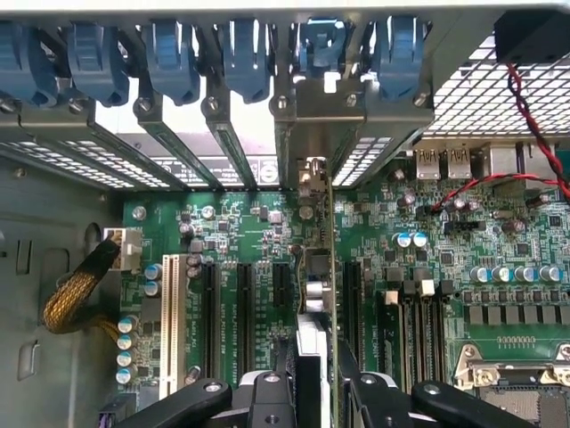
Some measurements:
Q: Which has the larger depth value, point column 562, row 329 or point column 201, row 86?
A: Point column 562, row 329
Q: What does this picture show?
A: It shows the inside of an open metal computer case, with a green circuit board, a row of blue plastic clips, some wires and a black gripper reaching in from the bottom.
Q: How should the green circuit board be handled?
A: Touch it gently and avoid static, so that its small parts aren't damaged.
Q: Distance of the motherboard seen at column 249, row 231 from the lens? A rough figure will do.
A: Approx. 0.21 m
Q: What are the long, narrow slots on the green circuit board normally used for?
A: Plugging in expansion cards or memory
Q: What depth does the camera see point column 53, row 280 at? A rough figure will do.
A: Approx. 0.16 m
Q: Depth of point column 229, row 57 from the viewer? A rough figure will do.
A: Approx. 0.09 m
